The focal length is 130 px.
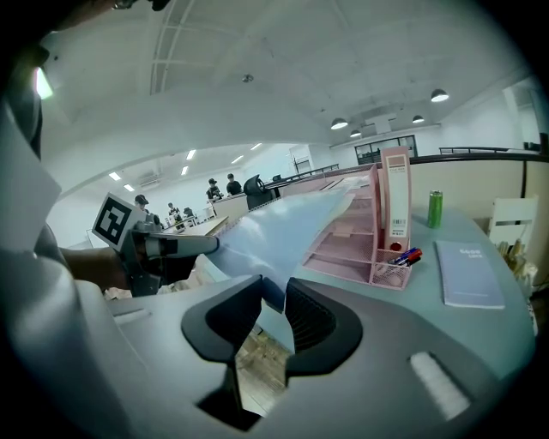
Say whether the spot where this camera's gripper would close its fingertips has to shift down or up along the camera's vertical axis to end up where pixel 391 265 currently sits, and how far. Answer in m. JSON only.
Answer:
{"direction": "down", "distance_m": 0.068}

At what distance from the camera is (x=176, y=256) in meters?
0.147

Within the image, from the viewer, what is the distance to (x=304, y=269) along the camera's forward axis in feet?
1.371

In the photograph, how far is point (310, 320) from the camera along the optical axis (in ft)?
0.226

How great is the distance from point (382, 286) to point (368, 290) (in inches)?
1.47

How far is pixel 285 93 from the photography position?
2.879 m

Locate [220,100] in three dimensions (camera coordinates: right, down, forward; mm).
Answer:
(-1215, -2498, 2164)

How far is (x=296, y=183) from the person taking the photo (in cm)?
100.8

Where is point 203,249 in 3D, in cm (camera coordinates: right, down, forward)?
(-10.4, 5.2, 16.8)

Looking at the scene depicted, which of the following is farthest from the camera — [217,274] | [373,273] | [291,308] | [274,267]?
[217,274]

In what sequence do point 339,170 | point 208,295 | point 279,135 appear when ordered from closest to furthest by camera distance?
point 208,295 < point 339,170 < point 279,135

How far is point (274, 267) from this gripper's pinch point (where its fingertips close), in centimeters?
1.1

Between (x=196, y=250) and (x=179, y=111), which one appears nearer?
(x=196, y=250)

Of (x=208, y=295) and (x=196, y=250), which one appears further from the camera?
(x=196, y=250)

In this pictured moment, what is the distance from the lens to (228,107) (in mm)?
2324

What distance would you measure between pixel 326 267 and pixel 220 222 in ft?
5.260

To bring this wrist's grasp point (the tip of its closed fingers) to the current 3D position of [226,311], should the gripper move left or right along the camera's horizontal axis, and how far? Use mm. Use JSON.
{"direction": "left", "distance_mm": 23}

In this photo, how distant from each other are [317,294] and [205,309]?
0.220 feet

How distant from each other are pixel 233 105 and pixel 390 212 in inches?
138.55

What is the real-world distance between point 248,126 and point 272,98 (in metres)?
1.256

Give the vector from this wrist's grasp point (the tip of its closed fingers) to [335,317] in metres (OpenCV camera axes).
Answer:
(0.036, -0.002, -0.057)

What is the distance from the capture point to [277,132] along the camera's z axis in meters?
3.474

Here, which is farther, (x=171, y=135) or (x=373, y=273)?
(x=171, y=135)

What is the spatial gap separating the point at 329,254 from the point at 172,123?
307.0 centimetres

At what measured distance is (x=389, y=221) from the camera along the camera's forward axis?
0.248 m

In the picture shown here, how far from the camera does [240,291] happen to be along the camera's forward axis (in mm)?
77

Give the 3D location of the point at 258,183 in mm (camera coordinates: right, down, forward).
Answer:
(-149, -258, 1084)
